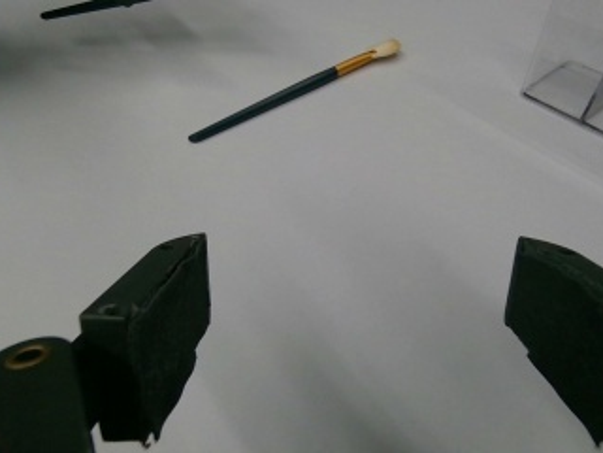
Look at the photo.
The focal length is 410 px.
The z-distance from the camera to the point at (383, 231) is 19.7 centimetres.
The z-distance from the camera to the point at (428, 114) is 25.0 centimetres.
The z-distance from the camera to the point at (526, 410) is 14.1 centimetres.
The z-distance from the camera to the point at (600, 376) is 6.9 centimetres.
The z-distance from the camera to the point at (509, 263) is 17.9 centimetres.
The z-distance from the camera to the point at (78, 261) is 20.6 centimetres.
